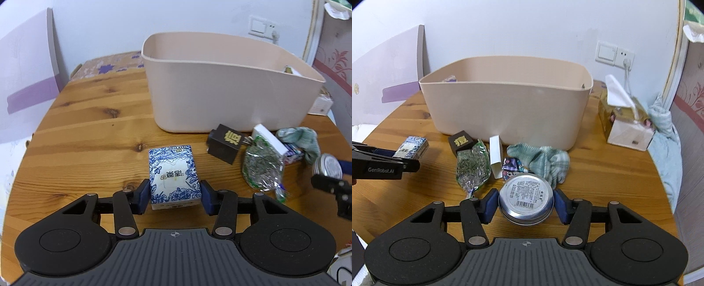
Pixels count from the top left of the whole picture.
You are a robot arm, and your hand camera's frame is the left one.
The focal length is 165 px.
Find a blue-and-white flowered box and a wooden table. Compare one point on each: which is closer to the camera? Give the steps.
Blue-and-white flowered box: at (174, 176), depth ≈ 14.4 cm
Wooden table: at (88, 137), depth ≈ 24.7 cm
Depths: 14.4 < 24.7
Closer to the camera: blue-and-white flowered box
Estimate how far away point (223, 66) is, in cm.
14.9
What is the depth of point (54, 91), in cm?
48.5
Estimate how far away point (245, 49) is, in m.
0.305
